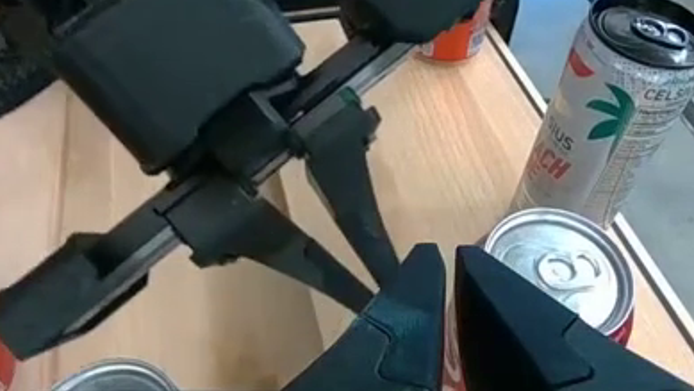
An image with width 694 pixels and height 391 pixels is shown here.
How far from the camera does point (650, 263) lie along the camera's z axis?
0.36 meters

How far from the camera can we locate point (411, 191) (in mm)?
376

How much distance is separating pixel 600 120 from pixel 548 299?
7.63 inches

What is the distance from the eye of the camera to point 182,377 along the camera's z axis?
0.35 metres

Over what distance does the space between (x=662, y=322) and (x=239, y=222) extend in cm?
26.1

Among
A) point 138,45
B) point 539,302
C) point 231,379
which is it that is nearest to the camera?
point 539,302

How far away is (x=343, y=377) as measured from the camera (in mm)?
61

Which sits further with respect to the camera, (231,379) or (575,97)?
(231,379)

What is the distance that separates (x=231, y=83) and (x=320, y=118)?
6.1 centimetres

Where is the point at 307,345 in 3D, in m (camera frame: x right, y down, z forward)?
(-0.023, 0.091, 0.359)

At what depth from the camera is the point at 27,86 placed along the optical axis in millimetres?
162

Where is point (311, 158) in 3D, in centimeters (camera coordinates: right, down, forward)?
(-1.1, -1.2, 18.8)

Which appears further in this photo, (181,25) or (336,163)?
(336,163)

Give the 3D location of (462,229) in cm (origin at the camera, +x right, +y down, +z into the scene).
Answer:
(7.3, 2.1, 35.7)

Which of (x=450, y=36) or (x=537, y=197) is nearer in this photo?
(x=537, y=197)

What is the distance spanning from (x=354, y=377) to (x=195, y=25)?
3.76 inches

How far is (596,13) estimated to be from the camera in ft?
0.80

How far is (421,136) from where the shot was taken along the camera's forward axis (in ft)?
1.33

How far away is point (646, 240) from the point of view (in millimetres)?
1388

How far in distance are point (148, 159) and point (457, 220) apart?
0.26 m

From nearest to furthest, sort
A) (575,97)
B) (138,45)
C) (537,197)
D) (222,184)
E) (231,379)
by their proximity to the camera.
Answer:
(138,45)
(222,184)
(575,97)
(537,197)
(231,379)

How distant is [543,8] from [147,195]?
1.92m

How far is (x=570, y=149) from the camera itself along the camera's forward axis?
0.886ft
